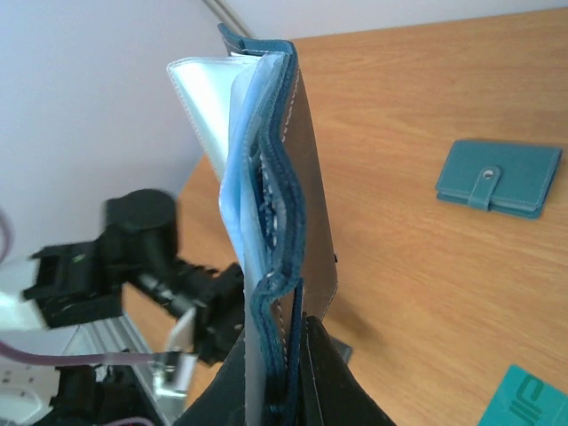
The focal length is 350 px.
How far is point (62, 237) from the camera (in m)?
0.73
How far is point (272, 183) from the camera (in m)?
0.07
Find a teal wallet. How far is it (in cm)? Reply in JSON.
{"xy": [500, 177], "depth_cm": 36.2}
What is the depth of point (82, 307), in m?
0.34
